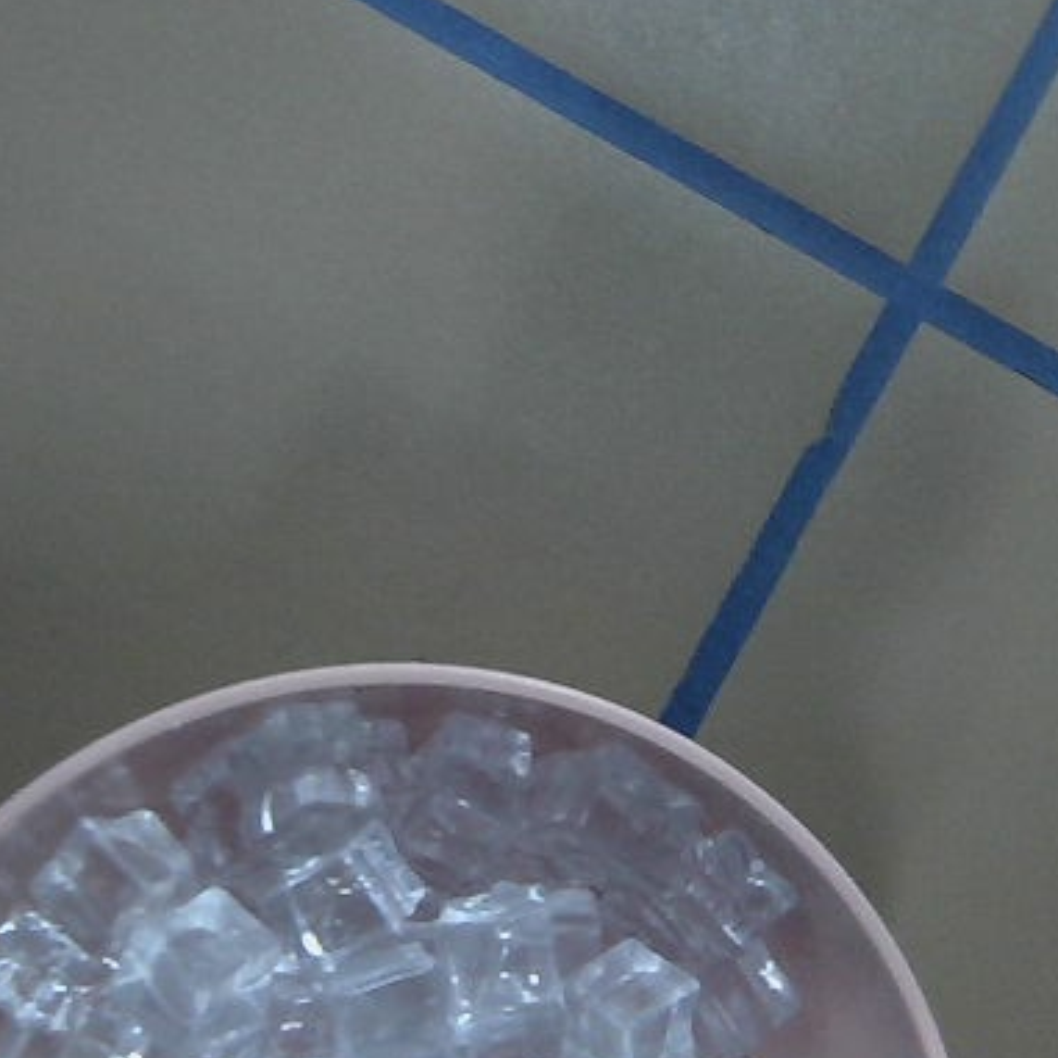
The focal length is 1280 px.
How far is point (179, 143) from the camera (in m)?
0.313
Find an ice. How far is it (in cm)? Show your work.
Position in the image: (631, 1048)
Endpoints: (570, 1026), (690, 1026)
Size in the image = 690 − 570 = 120 px
Real size ≈ 2.4 cm
Depth = focal length × real size / size in the image = 1280 × 2.4 / 120 = 25.6 cm
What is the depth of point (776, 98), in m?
0.321
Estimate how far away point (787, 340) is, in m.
0.321
